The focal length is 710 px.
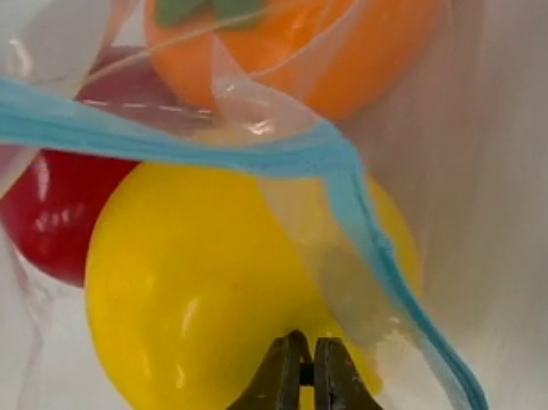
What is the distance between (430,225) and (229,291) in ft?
0.251

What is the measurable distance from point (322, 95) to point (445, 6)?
0.147ft

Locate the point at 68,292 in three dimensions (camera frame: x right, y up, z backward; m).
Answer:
(-0.092, -0.040, -0.325)

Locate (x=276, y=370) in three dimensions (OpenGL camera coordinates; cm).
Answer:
(0.1, -2.8, -11.9)

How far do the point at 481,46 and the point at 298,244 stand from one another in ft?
0.272

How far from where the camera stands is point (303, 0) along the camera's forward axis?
0.177 m

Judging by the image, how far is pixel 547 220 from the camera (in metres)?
0.178

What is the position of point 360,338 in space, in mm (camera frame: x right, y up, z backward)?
(20, -30, -160)

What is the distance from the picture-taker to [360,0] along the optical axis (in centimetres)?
17.7

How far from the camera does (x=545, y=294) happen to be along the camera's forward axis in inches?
7.01

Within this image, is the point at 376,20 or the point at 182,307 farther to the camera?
the point at 376,20

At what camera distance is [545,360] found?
17.8 centimetres

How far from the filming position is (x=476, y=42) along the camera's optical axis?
19.3 cm

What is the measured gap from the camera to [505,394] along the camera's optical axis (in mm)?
185

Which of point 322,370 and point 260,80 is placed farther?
point 260,80

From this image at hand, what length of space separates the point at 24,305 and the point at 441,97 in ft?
0.772

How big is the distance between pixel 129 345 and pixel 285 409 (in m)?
0.062

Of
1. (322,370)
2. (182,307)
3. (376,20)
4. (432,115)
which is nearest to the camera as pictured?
(322,370)

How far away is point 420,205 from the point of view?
0.204m

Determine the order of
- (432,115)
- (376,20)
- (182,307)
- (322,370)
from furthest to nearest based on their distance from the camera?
(432,115) > (376,20) > (182,307) > (322,370)

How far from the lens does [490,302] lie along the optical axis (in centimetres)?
18.8

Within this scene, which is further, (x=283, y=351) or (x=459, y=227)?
(x=459, y=227)

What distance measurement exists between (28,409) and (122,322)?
0.734 feet
